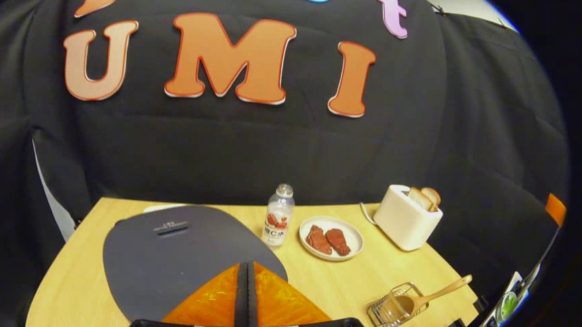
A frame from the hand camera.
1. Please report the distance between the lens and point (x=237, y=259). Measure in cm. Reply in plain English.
Along the camera's viewing axis, point (x=237, y=259) is 23.0cm out.
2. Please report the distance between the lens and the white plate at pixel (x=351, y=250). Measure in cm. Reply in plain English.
Along the camera's viewing axis, the white plate at pixel (x=351, y=250) is 56.4cm out.
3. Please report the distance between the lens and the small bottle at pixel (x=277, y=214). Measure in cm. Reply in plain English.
Along the camera's viewing axis, the small bottle at pixel (x=277, y=214) is 48.2cm out.
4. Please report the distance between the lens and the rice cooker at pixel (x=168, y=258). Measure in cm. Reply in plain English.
Along the camera's viewing axis, the rice cooker at pixel (x=168, y=258) is 19.9cm out.
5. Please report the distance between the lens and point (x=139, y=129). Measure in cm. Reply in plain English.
Along the camera's viewing axis, point (x=139, y=129) is 54.0cm out.
